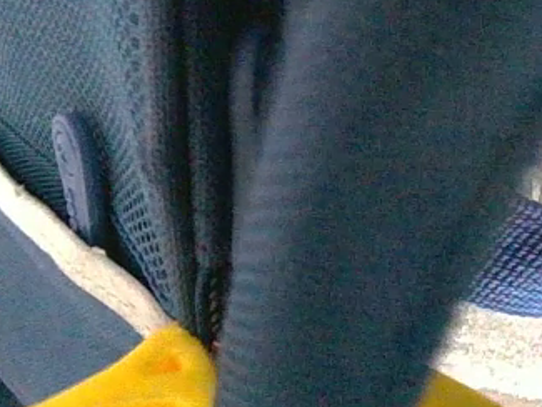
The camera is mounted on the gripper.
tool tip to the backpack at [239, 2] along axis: 0.01 m
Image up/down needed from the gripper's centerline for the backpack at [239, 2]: Up
